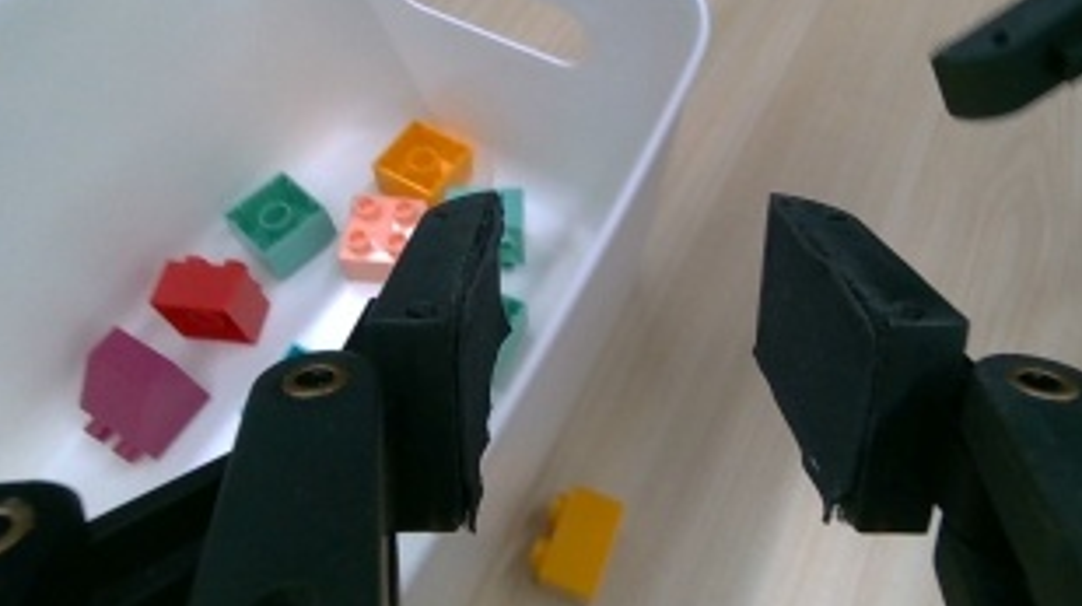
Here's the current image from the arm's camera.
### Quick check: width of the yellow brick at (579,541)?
24 millimeters

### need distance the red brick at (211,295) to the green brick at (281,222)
46 millimeters

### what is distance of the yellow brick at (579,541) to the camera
246 millimeters

